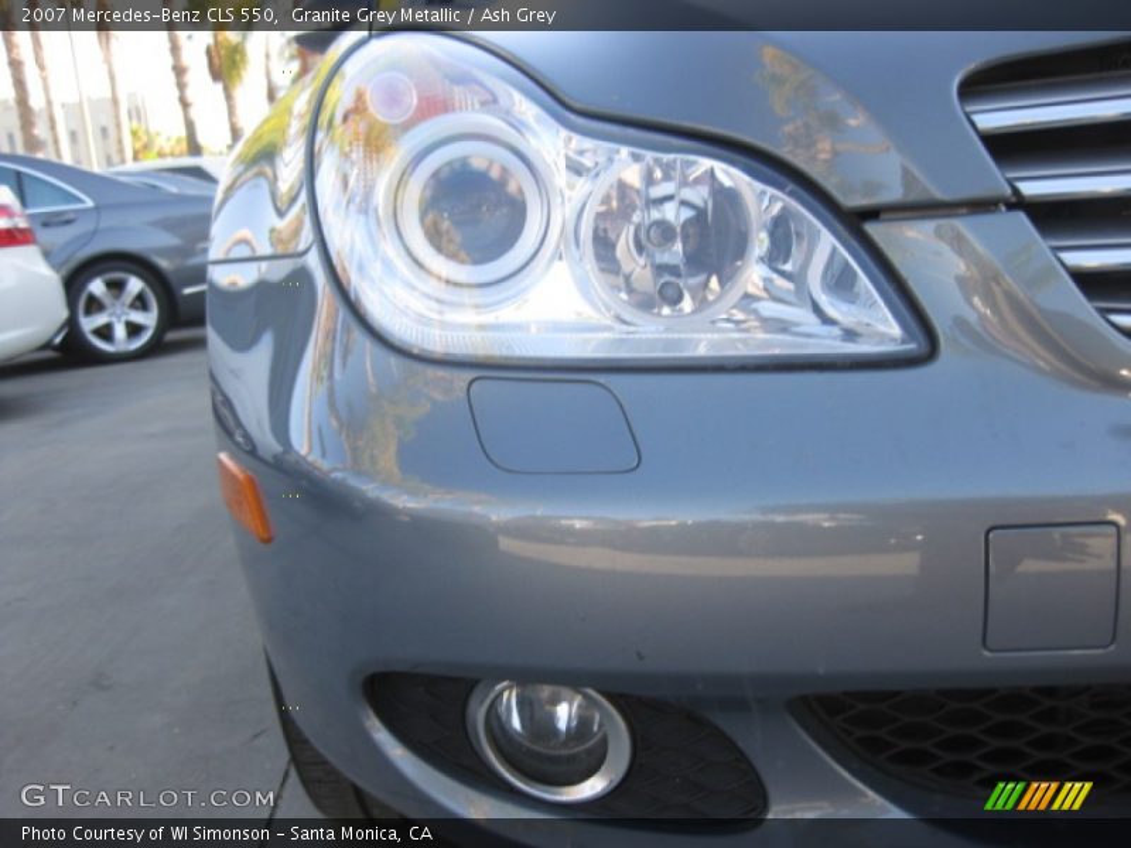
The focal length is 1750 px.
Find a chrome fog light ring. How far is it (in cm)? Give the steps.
Location: (542, 787)
Endpoints: (467, 721), (628, 768)
Span in pixels = sqrt((628 - 467)^2 + (768 - 721)^2) = 168 px
True span ≈ 11.3 cm
Distance from the camera = focal length * true span / span in pixels = 1750 * 11.3 / 168 = 117.7 cm
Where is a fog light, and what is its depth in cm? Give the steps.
Location: (550, 739)
Endpoints: (468, 710), (626, 766)
Span in pixels = sqrt((626 - 468)^2 + (766 - 710)^2) = 168 px
True span ≈ 11.4 cm
Distance from the camera = focal length * true span / span in pixels = 1750 * 11.4 / 168 = 118.8 cm
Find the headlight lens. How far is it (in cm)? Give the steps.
Location: (570, 229)
Endpoints: (315, 153), (922, 339)
Span in pixels = sqrt((922 - 315)^2 + (339 - 153)^2) = 635 px
True span ≈ 42.3 cm
Distance from the camera = focal length * true span / span in pixels = 1750 * 42.3 / 635 = 116.6 cm
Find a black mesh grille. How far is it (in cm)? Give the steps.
Location: (651, 782)
Endpoints: (371, 703), (764, 790)
Span in pixels = sqrt((764 - 371)^2 + (790 - 703)^2) = 403 px
True span ≈ 27.1 cm
Distance from the camera = focal length * true span / span in pixels = 1750 * 27.1 / 403 = 117.7 cm
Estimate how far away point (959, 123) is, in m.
1.12
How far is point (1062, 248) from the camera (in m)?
1.13
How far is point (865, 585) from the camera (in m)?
1.07
